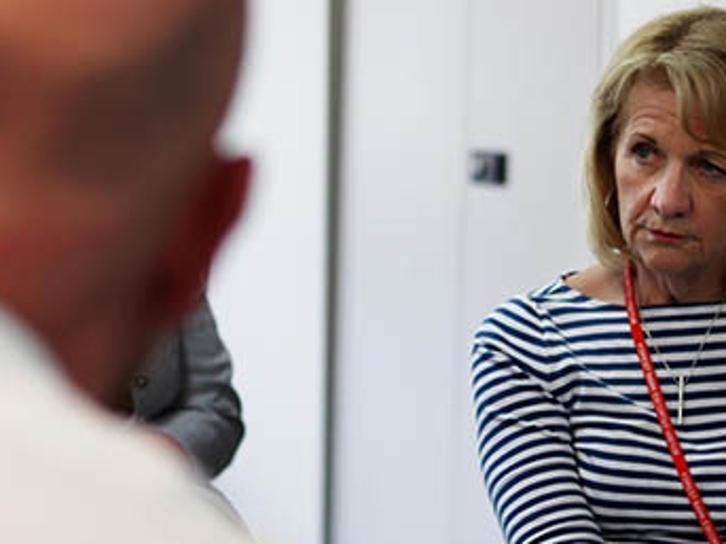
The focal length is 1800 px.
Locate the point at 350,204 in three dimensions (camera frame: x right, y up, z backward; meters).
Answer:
(-0.03, 0.18, -4.87)

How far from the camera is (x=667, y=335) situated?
85.2 inches

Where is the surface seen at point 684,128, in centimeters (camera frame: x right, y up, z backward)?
(38, 17, -216)

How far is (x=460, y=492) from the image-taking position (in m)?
4.63

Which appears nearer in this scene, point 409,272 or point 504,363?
point 504,363

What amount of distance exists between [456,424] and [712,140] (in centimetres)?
254

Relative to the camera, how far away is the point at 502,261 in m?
4.44

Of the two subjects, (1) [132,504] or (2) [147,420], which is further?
(2) [147,420]

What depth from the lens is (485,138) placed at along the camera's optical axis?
448cm

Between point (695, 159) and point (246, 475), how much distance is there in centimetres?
310

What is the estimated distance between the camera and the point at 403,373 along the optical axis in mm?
4753

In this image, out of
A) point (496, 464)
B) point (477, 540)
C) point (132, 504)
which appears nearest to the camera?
point (132, 504)

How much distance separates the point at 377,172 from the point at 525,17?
66 centimetres

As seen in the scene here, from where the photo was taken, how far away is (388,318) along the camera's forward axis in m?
4.78

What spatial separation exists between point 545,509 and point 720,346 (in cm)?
30

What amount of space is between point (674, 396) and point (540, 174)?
7.35ft

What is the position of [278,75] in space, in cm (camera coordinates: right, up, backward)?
(-23, 54, -491)

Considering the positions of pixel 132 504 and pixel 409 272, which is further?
pixel 409 272

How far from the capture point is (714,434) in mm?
2109

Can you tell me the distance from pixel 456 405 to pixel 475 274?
356mm

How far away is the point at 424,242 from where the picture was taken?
183 inches

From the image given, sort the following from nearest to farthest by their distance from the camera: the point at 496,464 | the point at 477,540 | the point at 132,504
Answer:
the point at 132,504, the point at 496,464, the point at 477,540

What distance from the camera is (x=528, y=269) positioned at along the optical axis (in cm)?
438
